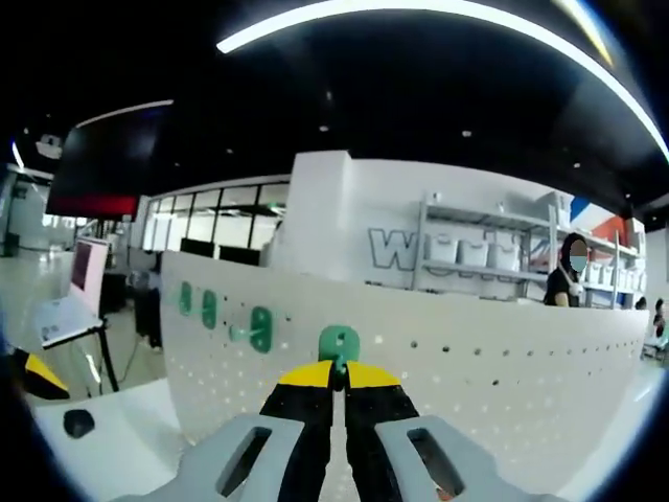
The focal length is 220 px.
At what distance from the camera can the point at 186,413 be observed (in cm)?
23.8

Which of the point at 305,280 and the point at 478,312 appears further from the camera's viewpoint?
the point at 305,280

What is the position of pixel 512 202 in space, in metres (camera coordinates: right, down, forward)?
(2.209, -0.719, 2.105)

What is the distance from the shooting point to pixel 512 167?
1924mm

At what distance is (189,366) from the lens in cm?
22.6

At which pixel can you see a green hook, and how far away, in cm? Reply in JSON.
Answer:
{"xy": [338, 342], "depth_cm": 13.0}

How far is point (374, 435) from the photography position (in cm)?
4.9

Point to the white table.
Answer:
(115,439)

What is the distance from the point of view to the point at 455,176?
237.0 centimetres

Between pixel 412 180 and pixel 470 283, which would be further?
pixel 412 180

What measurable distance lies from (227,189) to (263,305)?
4.69 meters

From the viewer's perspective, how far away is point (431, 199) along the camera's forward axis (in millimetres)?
1933

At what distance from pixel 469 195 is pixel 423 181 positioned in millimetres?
614

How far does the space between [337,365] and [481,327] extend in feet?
0.34

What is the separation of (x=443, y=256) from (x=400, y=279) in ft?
2.60

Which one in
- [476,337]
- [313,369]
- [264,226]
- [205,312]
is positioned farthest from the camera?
[264,226]

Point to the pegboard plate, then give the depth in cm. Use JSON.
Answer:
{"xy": [470, 366], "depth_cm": 12.9}

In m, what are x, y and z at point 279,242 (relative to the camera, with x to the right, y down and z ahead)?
(-0.720, -0.206, 2.639)

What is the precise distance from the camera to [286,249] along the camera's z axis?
2.71m

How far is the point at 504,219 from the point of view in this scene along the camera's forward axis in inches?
72.13
